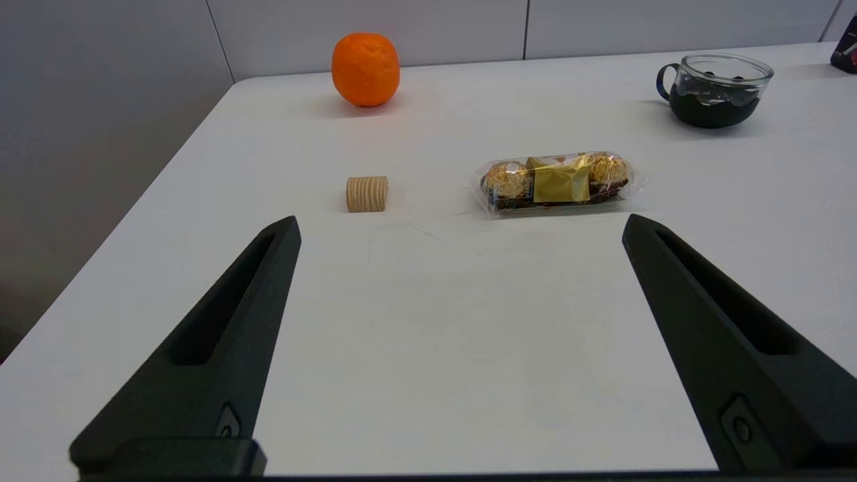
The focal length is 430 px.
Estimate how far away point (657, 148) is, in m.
0.394
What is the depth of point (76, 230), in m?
0.745
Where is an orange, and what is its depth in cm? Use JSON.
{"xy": [364, 64], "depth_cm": 44.3}
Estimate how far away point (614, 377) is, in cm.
22.4
